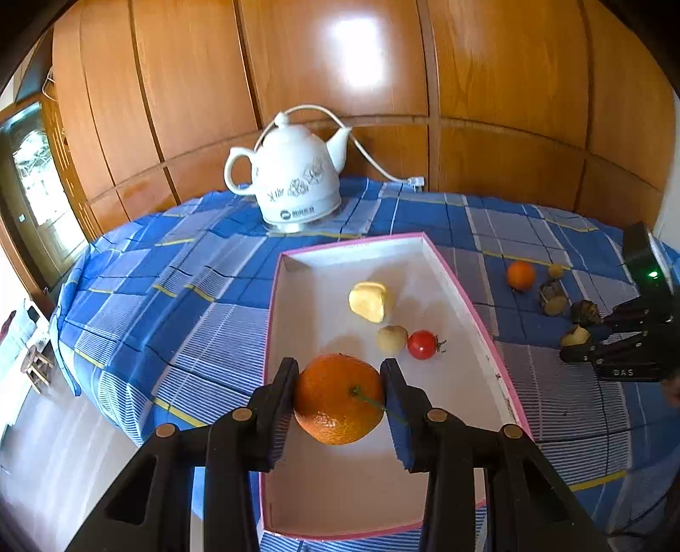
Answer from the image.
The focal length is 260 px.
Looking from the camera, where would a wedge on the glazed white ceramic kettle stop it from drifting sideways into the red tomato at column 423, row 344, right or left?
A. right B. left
A.

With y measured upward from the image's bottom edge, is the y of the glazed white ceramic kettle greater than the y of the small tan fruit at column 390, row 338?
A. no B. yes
B.

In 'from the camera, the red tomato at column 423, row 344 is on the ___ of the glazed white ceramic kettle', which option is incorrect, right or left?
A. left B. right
A.

